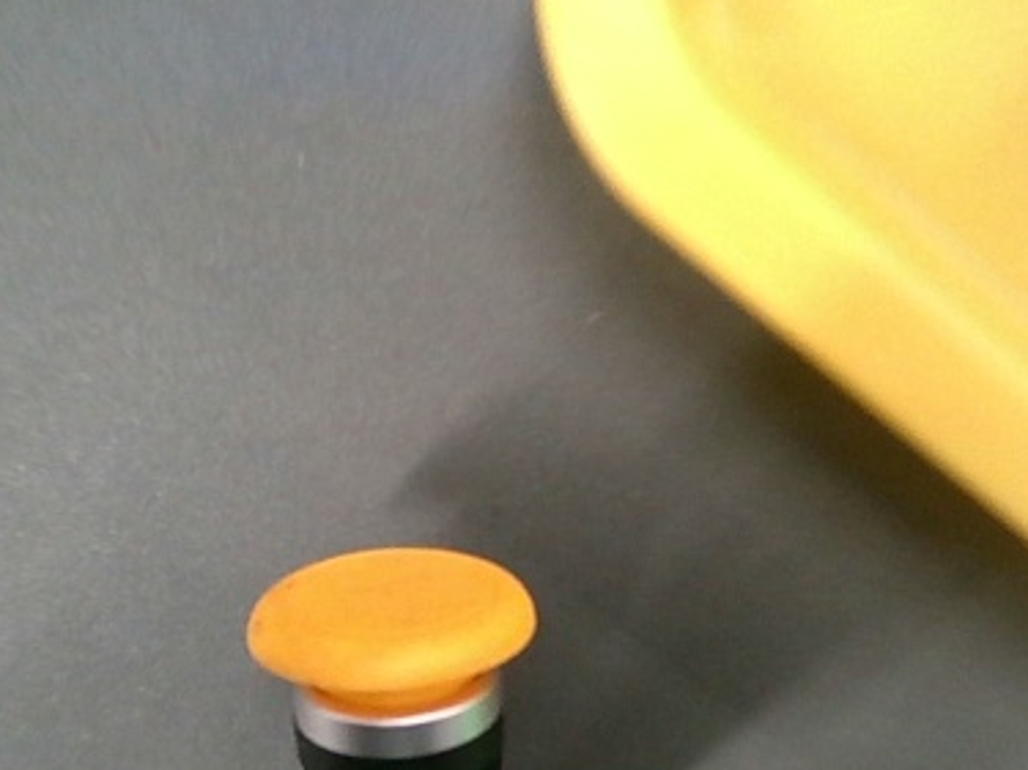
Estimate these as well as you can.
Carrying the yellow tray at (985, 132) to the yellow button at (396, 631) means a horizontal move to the left in the frame.
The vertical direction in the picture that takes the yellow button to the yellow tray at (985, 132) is up.
